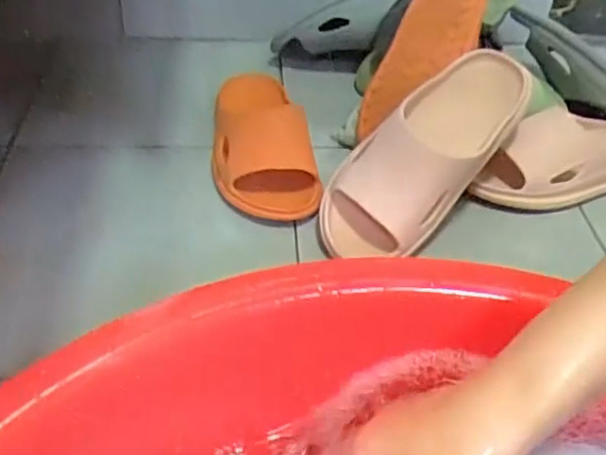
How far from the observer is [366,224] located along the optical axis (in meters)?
0.592

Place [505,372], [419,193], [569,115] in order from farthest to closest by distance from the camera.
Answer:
[569,115] → [419,193] → [505,372]

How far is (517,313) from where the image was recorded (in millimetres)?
357

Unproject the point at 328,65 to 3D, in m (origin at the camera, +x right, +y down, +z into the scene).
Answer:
(0.035, -0.217, 0.862)

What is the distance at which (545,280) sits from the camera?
359mm

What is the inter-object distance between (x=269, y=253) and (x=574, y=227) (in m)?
0.311

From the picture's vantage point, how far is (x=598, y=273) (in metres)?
0.297

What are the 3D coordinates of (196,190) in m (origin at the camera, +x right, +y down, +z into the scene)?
(-0.108, -0.038, 0.654)

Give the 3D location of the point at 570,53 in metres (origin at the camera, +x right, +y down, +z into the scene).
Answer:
(0.323, -0.210, 0.775)

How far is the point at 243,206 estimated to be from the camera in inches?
25.22

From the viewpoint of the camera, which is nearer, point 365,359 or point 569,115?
point 365,359

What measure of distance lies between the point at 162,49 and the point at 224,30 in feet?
0.357

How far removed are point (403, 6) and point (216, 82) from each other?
0.335m

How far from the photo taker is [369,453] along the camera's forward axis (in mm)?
325

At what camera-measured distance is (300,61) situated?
2.822 feet

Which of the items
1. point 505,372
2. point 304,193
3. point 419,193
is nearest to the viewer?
point 505,372

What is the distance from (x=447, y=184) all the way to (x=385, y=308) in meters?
0.247

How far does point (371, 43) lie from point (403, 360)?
56.7 centimetres

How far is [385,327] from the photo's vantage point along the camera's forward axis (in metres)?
0.362

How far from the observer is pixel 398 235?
0.577 m

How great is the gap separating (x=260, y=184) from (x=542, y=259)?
0.938 ft

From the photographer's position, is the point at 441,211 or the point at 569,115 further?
the point at 569,115

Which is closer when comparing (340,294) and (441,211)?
(340,294)
